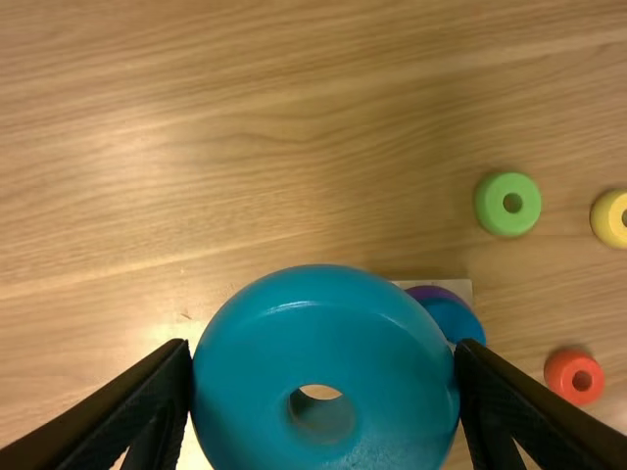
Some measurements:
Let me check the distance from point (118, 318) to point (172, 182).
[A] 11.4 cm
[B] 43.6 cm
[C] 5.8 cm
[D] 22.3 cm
A
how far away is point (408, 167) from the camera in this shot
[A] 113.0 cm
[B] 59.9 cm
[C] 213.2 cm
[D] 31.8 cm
D
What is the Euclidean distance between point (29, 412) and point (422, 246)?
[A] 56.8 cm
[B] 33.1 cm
B
